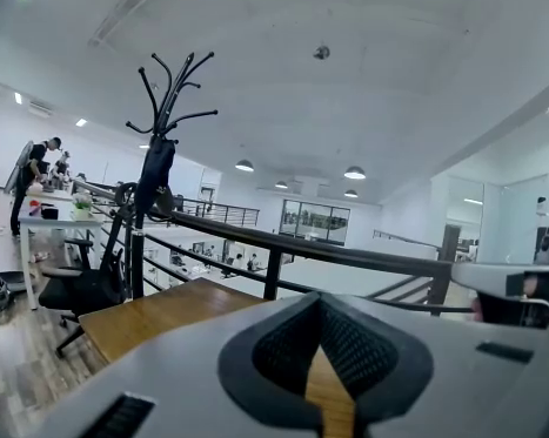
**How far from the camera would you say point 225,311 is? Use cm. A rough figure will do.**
67 cm.

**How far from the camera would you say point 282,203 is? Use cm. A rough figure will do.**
607 cm.

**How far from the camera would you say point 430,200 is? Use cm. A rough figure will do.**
249 cm.

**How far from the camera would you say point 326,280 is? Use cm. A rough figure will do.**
214 cm.

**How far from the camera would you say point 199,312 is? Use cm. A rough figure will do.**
63 cm.

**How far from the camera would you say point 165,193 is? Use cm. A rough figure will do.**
68 cm.

